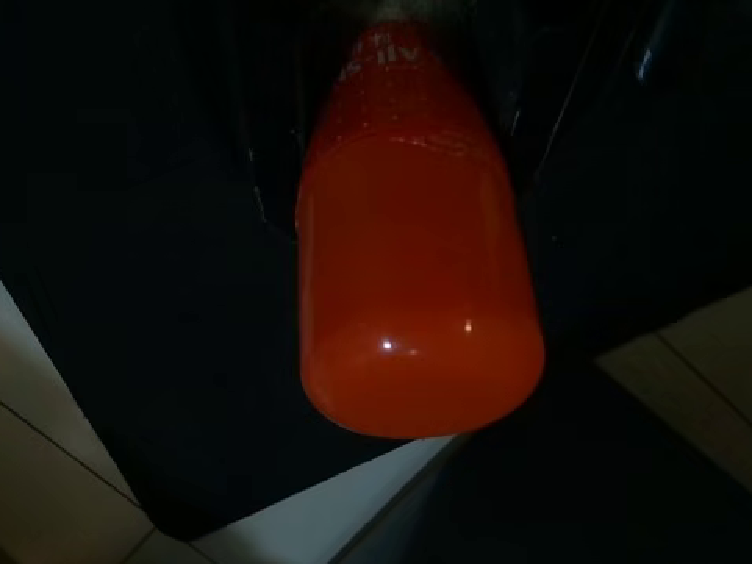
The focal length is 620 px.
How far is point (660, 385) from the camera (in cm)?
73.5
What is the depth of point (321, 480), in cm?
78.0
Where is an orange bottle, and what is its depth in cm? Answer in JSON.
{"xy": [421, 266], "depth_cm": 6.2}
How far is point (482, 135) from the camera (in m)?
0.069
